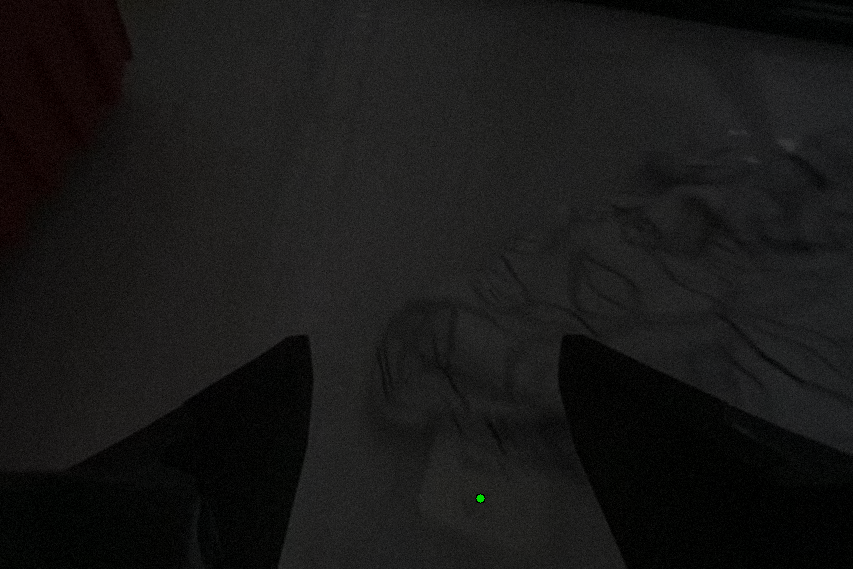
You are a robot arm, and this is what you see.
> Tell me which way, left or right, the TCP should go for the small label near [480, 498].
right
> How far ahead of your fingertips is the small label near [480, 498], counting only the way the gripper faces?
approx. 7.8 centimeters
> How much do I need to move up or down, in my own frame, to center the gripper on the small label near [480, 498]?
down by 10.6 centimeters
